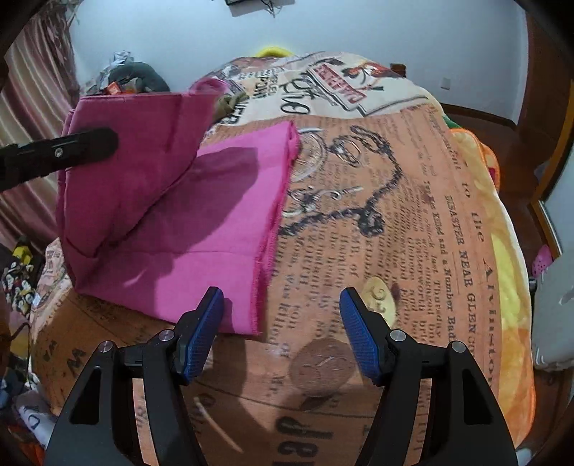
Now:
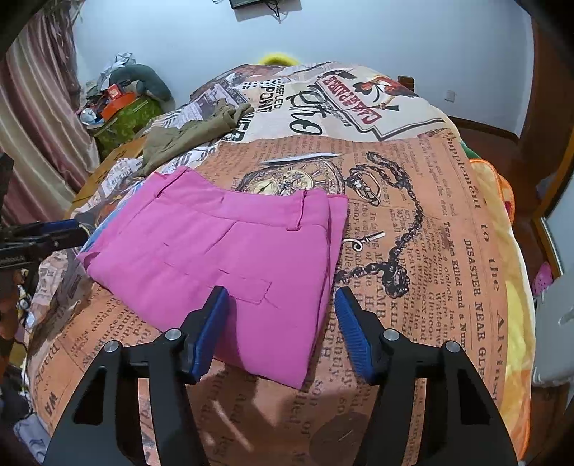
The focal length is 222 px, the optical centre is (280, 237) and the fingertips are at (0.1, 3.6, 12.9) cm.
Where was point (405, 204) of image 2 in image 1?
[384, 166]
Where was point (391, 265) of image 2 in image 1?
[367, 210]
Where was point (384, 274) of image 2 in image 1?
[360, 217]
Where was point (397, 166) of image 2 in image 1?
[379, 136]
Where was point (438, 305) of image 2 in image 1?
[419, 249]
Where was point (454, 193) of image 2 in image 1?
[434, 156]
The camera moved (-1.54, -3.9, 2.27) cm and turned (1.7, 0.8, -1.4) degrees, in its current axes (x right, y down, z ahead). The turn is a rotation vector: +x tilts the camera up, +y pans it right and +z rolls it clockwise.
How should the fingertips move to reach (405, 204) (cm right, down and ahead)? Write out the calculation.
Match in image 1: (384, 166)
Lens distortion: too large to triangulate
Depth ~ 21.3 cm
Right of the camera ~ 13.6 cm
Down from the camera ~ -3.6 cm
From the fingertips = (right, down, depth) - fingertips = (13.6, -3.6, 21.3) - (0.1, 3.6, 12.9) = (13.5, -7.2, 8.4) cm
Between the fingers? no
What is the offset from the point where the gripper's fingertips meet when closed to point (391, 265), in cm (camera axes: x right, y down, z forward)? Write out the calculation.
Match in image 1: (367, 210)
Lens distortion: too large to triangulate
Depth ~ 16.2 cm
Right of the camera ~ 9.0 cm
Down from the camera ~ 2.2 cm
From the fingertips = (right, down, depth) - fingertips = (9.0, 2.2, 16.2) - (0.1, 3.6, 12.9) = (8.9, -1.4, 3.3) cm
Between the fingers? no
